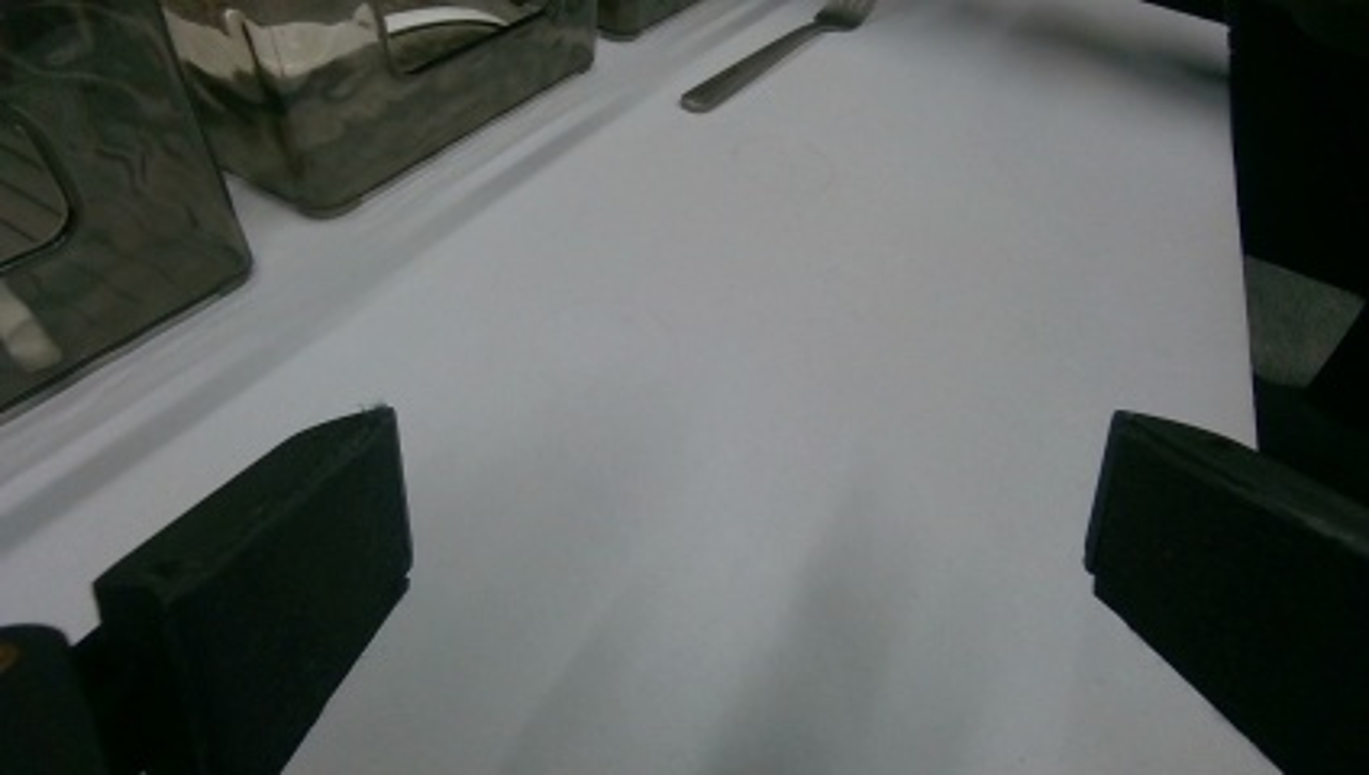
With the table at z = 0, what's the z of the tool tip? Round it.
5cm
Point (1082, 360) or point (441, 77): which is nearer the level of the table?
point (1082, 360)
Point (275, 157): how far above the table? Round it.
2cm
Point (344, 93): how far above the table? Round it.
4cm
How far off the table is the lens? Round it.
14cm
